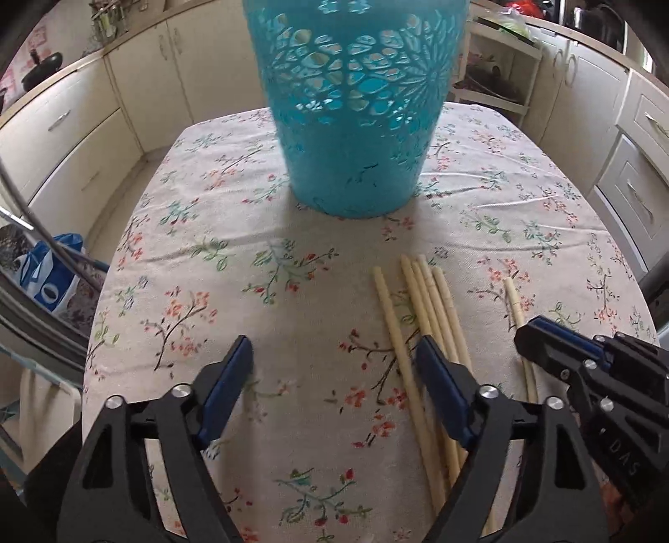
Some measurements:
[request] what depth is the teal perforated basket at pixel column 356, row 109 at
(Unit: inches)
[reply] 4.1 in
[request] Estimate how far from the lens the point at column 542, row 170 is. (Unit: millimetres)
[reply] 219 mm
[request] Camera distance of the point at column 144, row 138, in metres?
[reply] 0.963 m
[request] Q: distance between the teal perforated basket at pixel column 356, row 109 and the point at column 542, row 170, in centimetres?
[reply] 27.7 cm
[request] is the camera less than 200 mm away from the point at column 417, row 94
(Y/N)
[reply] Y
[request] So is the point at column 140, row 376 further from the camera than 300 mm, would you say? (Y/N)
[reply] N
